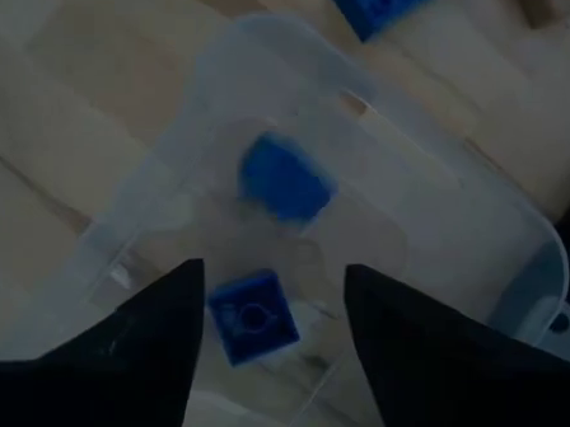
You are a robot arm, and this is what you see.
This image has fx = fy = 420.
The gripper needs to line up with the small blue block at column 255, row 323; what side-to-side move does that take? The left/right gap between the gripper fingers and the small blue block at column 255, row 323 measures 0.4cm to the left.
How far in front of the end effector tip, along its axis, is the small blue block at column 255, row 323? Measured along the approach axis, the fingertips are short of the small blue block at column 255, row 323 by 5.3cm.
Relative to the gripper, how far over to the left or right is the square blue block at column 283, row 182? The lateral offset of the square blue block at column 283, row 182 from the gripper fingertips is 0.8cm to the right.
How far away along the pointing direction is the square blue block at column 283, row 182 from the gripper fingertips? To be level with the square blue block at column 283, row 182, the gripper must still advance 7.4cm.
The small blue block at column 255, row 323: does the gripper go up or down in its camera picture to point straight at it? In the gripper's camera frame, the direction toward the small blue block at column 255, row 323 is down.
